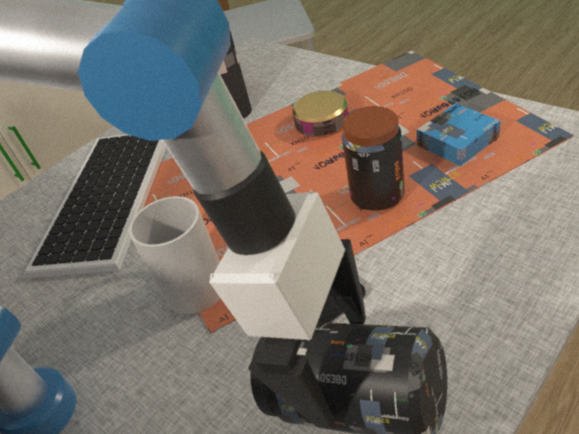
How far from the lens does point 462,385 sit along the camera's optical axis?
0.498m

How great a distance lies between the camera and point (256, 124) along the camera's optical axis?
881 mm

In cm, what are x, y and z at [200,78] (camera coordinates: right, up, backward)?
(-3.9, 6.1, -23.7)

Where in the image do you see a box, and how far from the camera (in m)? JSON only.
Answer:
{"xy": [458, 133], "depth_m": 0.721}

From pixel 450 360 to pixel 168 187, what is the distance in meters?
0.475

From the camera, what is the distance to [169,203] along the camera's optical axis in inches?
23.59

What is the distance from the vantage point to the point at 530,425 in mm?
1288

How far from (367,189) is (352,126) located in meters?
0.081

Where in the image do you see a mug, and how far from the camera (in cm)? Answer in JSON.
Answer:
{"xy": [179, 256], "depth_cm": 55.6}

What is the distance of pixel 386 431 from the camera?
1.221ft

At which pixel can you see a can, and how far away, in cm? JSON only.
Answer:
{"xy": [320, 113], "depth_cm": 80.6}

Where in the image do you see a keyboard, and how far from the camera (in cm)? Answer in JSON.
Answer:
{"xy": [99, 208], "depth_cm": 77.0}

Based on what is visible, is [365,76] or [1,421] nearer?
[1,421]

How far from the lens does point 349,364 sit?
1.251 feet

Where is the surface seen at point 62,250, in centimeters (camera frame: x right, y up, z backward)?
(-30.1, -4.4, -72.1)

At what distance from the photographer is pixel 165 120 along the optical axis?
25.2 cm

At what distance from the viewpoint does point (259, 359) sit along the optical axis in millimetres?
336

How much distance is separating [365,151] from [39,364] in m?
0.439

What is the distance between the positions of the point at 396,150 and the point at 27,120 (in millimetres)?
1339

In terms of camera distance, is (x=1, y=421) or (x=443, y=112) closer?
(x=1, y=421)
